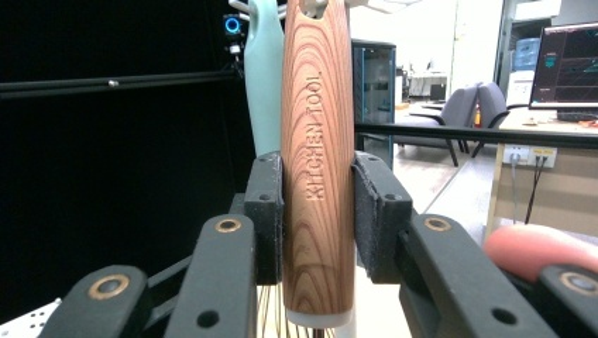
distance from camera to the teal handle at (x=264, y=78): 14 cm.
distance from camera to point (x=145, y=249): 115 cm.
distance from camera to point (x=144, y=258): 115 cm.
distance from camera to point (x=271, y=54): 14 cm.
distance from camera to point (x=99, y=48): 93 cm.
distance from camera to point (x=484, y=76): 403 cm.
